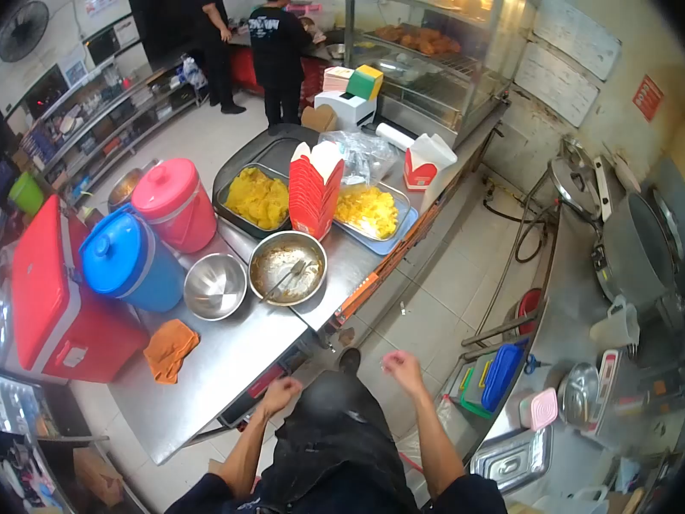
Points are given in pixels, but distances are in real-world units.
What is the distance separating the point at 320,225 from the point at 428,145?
1.315 feet

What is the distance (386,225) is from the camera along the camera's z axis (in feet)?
2.560

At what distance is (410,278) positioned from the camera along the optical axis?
1.594m

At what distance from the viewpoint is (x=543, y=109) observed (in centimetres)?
121.4

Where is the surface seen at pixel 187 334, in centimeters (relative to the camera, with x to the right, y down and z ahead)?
(-43.5, 22.2, 62.7)

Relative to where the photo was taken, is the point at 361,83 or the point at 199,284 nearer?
the point at 199,284

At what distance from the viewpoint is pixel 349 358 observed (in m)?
1.390

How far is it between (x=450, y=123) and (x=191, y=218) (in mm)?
996

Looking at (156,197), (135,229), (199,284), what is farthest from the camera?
(199,284)

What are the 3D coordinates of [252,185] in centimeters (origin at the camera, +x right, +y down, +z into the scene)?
(-30.9, -24.6, 85.0)

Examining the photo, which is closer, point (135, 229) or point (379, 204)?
point (135, 229)

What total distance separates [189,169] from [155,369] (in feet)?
1.941

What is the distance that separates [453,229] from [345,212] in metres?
1.235

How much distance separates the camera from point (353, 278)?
76.5cm

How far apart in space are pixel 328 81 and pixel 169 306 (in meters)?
1.046

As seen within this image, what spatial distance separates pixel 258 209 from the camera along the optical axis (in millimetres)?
785

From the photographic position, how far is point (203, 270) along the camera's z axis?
65.9cm

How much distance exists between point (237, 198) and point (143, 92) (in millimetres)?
2869

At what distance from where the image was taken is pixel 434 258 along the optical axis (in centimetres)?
165.3

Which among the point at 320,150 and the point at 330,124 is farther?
the point at 330,124

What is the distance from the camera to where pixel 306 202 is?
0.643m

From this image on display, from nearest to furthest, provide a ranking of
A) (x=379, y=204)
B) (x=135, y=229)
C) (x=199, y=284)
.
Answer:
(x=135, y=229), (x=199, y=284), (x=379, y=204)

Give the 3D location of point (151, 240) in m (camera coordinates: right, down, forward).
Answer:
(-0.480, -0.040, 0.535)
